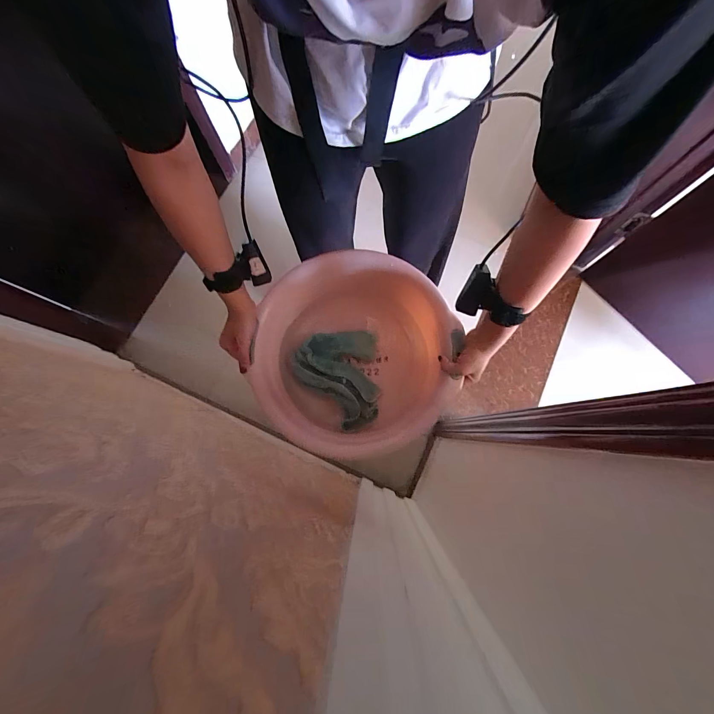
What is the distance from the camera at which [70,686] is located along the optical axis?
14.8 centimetres

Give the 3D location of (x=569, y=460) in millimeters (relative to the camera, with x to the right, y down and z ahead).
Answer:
(385, 186, 582)

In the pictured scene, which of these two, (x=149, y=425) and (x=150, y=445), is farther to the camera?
(x=149, y=425)

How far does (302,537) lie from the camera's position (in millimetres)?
428

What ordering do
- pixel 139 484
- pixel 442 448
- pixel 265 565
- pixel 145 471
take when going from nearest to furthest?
1. pixel 265 565
2. pixel 139 484
3. pixel 145 471
4. pixel 442 448

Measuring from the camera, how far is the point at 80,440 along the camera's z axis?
387 millimetres

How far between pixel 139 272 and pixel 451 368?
126.7cm

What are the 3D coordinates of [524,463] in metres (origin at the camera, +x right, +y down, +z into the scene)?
(0.352, 0.223, 0.676)

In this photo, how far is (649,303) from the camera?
108.0 centimetres

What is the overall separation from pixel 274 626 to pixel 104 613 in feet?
0.379

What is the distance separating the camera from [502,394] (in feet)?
3.734

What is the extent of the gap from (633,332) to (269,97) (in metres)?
1.349

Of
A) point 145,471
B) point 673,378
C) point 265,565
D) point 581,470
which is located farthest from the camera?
point 673,378

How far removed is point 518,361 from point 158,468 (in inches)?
44.18

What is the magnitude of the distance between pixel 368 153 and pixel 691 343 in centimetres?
119.4

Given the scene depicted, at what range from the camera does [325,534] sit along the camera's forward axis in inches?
18.64

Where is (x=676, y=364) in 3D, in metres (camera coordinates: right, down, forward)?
(1.086, 0.024, 1.095)

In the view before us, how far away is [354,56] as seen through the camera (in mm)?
361

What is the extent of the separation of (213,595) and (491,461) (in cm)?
67.2

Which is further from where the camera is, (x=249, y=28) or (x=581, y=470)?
(x=581, y=470)

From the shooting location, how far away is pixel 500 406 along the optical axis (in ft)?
3.717

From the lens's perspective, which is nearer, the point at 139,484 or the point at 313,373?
the point at 139,484

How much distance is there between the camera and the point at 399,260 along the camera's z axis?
0.579 m
